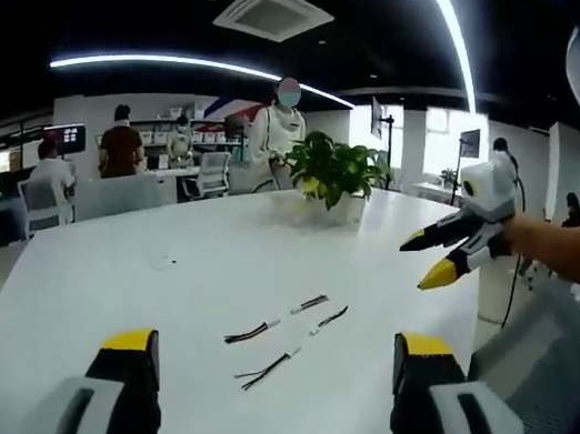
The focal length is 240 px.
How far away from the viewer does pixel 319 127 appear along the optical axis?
6.49m

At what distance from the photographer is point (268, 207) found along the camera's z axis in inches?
41.50

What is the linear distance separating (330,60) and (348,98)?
7.033ft

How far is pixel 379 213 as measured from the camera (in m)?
1.05

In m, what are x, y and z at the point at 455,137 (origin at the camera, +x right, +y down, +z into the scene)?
(3.773, -1.850, 4.157)

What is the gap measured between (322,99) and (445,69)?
137.85 inches

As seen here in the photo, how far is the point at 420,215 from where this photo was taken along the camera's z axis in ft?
3.57

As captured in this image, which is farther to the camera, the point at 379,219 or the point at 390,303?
the point at 379,219

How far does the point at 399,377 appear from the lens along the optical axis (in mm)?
72

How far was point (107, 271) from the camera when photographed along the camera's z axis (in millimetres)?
403

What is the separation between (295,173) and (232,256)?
45.5 cm

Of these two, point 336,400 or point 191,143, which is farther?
point 191,143

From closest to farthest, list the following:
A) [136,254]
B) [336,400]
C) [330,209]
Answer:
1. [336,400]
2. [136,254]
3. [330,209]

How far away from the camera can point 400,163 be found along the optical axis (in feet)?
17.04

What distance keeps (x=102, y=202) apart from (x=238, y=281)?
0.86 meters

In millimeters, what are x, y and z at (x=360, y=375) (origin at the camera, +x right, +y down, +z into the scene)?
(90, 195, 233)

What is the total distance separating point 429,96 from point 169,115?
21.135ft

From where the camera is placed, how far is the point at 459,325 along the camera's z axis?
30.0 centimetres

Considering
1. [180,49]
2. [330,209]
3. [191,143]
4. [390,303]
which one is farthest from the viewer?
[191,143]

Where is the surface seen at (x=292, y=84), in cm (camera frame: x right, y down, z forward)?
(2.9, -103.2, 162.6)

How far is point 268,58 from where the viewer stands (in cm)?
370.1

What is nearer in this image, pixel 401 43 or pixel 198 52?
pixel 401 43

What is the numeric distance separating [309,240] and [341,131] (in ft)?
19.87
